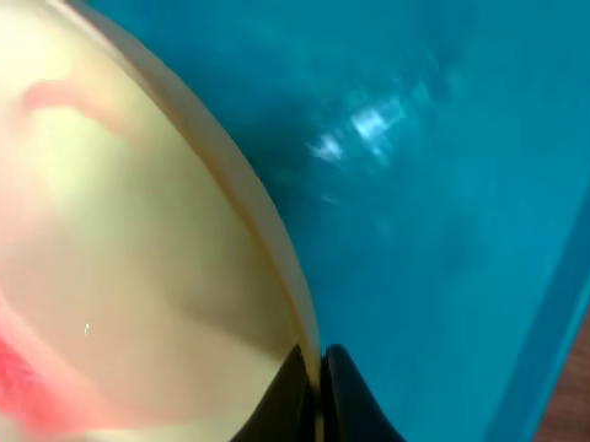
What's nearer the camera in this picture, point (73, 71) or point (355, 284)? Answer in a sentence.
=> Of point (355, 284) and point (73, 71), the one nearer the lens is point (73, 71).
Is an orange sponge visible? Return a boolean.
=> false
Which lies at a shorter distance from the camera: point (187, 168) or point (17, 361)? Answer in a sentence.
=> Between point (187, 168) and point (17, 361), the lens is nearest to point (187, 168).
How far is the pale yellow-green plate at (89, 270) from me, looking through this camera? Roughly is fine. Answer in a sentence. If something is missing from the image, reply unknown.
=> Along the camera's viewing axis, the pale yellow-green plate at (89, 270) is 11 centimeters out.
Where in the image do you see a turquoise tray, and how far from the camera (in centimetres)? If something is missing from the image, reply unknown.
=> (482, 195), 20 centimeters
